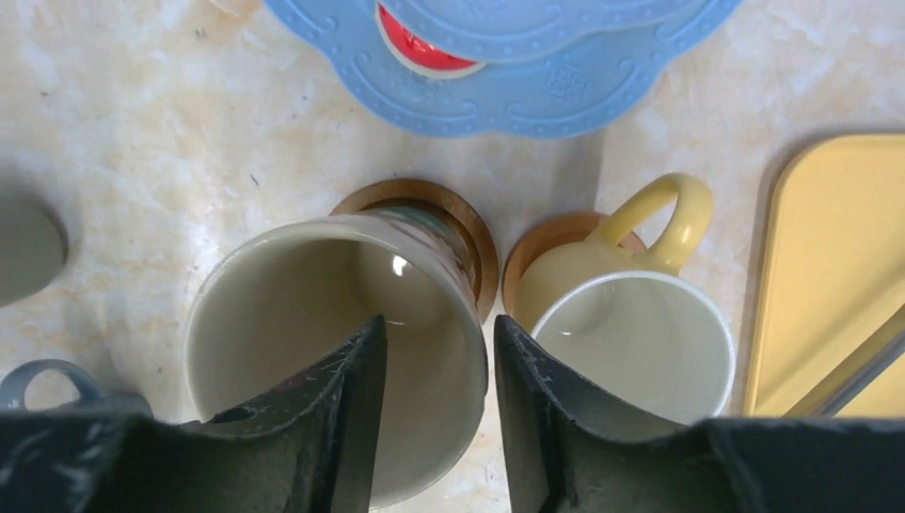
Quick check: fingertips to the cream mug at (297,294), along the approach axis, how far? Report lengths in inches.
1.2 in
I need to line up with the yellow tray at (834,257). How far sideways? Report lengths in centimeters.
22.7 cm right
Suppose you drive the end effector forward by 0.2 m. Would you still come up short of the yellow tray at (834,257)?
no
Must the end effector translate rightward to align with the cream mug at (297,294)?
no
